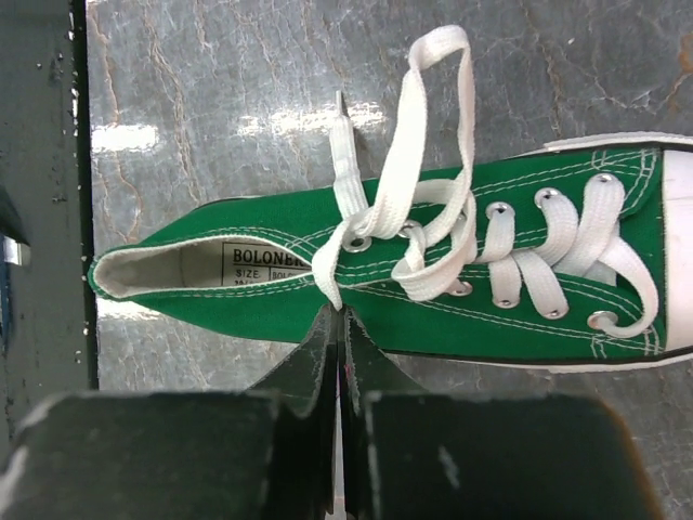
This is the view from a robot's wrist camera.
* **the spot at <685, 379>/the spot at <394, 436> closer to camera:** the spot at <394, 436>
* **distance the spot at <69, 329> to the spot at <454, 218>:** 242 millimeters
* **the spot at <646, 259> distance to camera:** 141 millimeters
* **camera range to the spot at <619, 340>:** 152 millimeters
